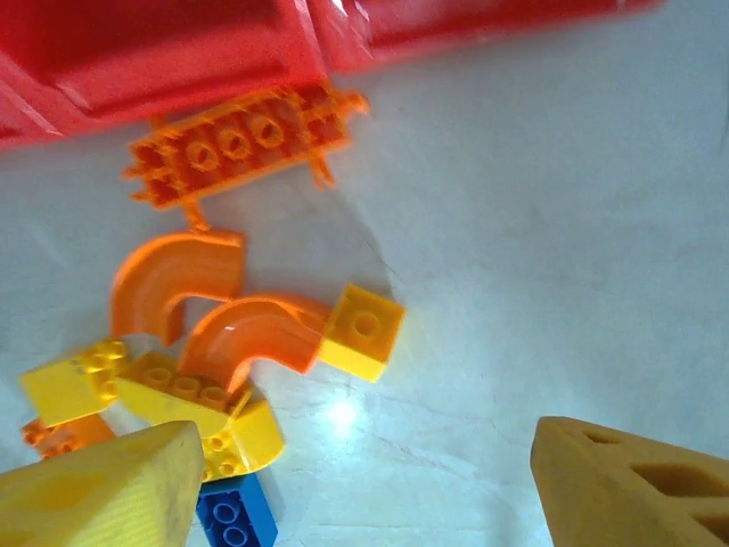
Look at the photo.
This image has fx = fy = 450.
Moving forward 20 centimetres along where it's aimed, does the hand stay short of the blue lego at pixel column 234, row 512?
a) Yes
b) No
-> b
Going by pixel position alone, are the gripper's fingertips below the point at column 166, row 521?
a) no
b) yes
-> a
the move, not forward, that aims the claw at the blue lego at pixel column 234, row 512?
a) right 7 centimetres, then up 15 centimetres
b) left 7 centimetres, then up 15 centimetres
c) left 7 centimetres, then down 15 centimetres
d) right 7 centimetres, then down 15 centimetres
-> c
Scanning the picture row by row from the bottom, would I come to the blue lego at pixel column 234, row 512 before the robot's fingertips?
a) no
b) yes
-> b
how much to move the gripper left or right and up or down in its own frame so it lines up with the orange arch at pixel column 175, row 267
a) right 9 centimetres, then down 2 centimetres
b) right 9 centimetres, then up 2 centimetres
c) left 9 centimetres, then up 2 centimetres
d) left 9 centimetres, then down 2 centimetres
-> d
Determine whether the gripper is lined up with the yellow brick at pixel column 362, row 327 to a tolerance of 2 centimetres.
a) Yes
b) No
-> b
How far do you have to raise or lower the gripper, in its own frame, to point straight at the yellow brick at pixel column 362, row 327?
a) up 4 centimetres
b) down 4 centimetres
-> b
